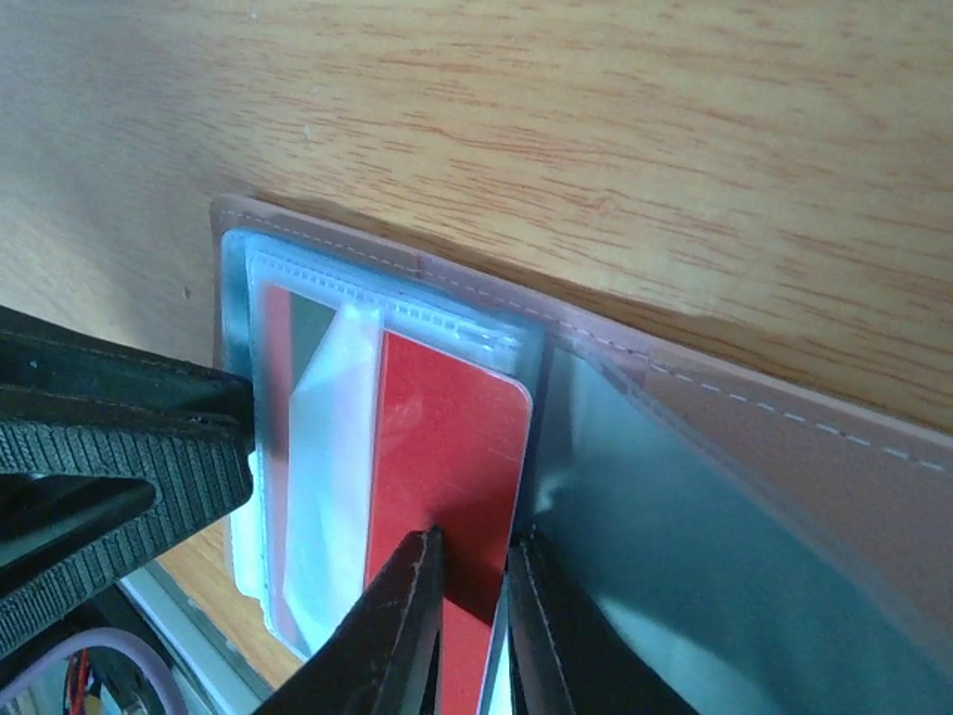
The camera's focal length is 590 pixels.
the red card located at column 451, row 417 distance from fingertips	2.6 cm
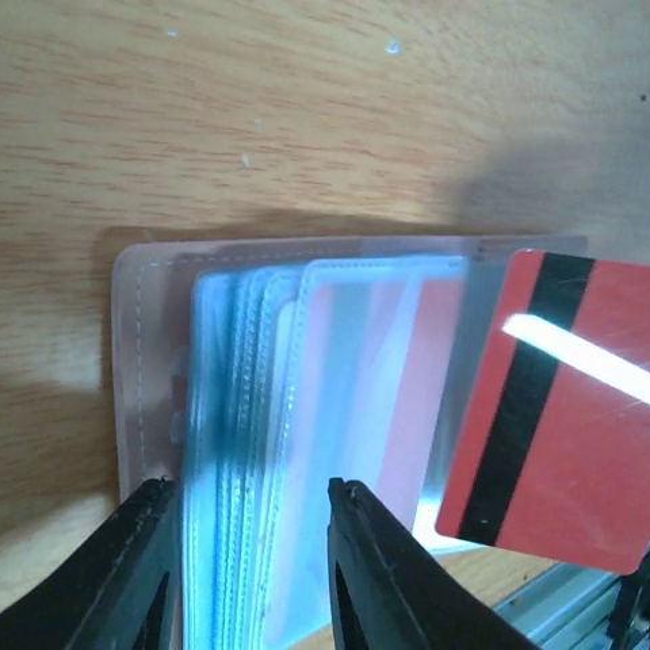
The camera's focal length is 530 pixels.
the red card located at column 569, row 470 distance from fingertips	8.3 cm
